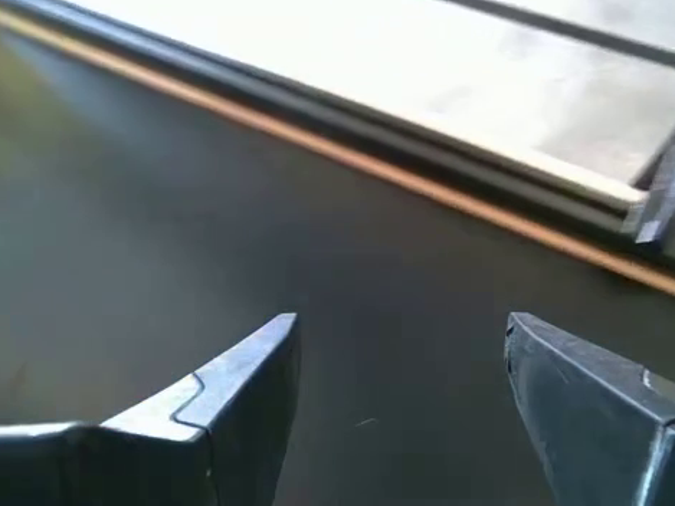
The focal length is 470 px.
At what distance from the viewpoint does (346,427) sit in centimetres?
20.5

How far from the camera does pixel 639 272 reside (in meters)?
0.220

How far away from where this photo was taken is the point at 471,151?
10.07 inches

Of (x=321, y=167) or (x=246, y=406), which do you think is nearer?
(x=246, y=406)

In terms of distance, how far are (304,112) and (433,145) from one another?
7.5 cm

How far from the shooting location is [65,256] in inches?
9.93

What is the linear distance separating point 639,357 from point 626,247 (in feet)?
0.170

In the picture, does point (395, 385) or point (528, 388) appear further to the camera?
point (395, 385)

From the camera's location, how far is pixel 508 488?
190 mm

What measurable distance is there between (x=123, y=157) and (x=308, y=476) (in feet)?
0.670

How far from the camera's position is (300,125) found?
0.272m

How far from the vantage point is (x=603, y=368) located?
0.073 m

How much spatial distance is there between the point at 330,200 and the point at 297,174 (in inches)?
1.02

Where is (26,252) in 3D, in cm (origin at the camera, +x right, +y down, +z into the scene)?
(-16.3, 0.0, 25.4)

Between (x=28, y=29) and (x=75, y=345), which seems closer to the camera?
(x=75, y=345)

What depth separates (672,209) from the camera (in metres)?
0.195

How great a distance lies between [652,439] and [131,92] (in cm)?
32.3

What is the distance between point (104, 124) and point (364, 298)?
195 mm

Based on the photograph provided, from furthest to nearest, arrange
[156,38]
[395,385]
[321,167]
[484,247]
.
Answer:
[156,38], [321,167], [484,247], [395,385]

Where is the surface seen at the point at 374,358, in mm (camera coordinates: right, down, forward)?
(18, 49, 217)

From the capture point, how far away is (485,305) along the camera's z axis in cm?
22.5

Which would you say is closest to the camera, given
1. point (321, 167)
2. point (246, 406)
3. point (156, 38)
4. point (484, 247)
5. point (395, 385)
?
point (246, 406)

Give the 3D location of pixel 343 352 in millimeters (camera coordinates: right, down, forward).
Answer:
(3, 47, 220)
